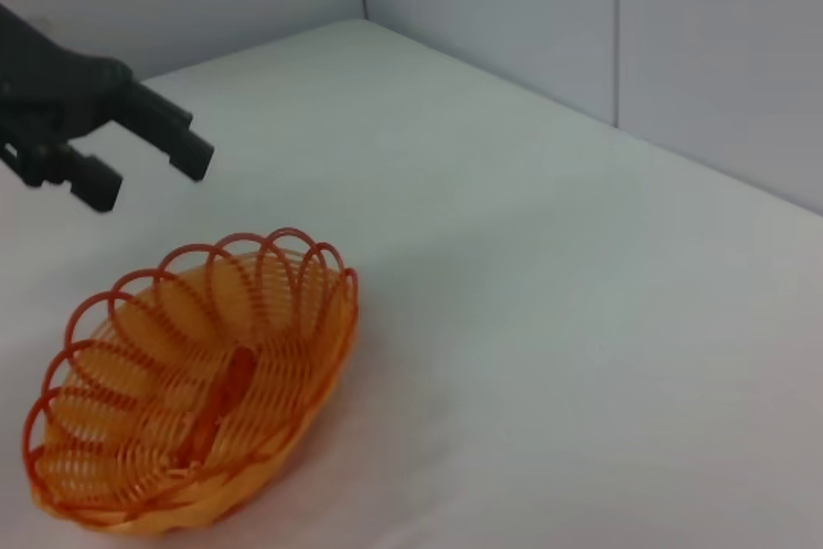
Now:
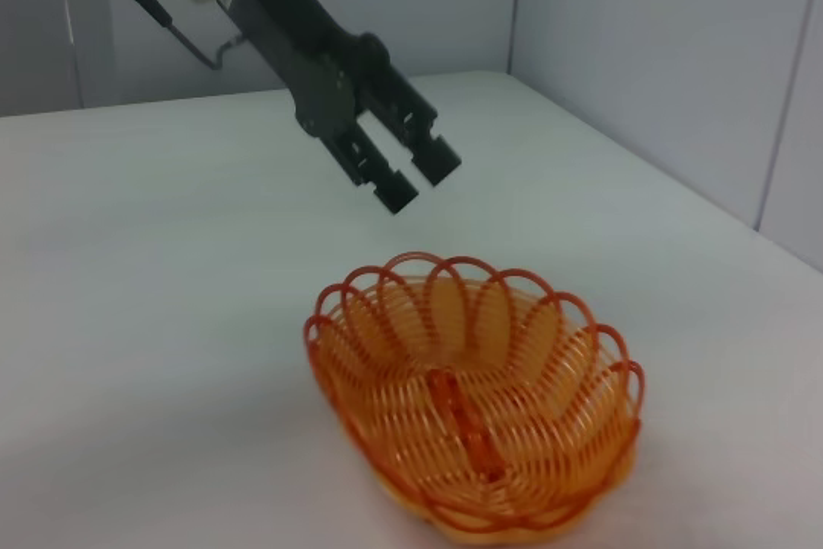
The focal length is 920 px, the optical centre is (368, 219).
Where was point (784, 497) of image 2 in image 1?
[669, 377]
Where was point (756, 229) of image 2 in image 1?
[615, 126]
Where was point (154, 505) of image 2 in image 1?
[70, 535]
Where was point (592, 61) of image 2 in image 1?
out of view
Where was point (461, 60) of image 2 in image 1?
[314, 15]
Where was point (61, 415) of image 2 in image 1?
out of view
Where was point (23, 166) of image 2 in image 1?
out of view
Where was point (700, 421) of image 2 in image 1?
[584, 322]
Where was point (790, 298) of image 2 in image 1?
[653, 184]
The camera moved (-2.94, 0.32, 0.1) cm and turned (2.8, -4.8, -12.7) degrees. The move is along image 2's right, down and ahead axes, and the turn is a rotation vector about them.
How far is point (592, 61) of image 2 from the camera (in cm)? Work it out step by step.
In image 1: out of view, so can't triangulate
Depth by eye ≈ 80.2 cm
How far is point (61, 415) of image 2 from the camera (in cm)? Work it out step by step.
In image 1: out of view, so can't triangulate
Depth by eye ≈ 44.2 cm
